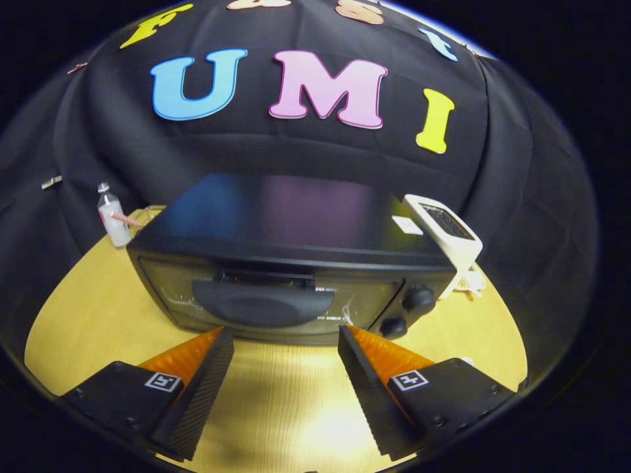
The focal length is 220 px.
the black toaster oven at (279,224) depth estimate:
19.8 cm
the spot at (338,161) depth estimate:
70.6 cm
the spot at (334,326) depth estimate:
21.3 cm
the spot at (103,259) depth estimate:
31.2 cm
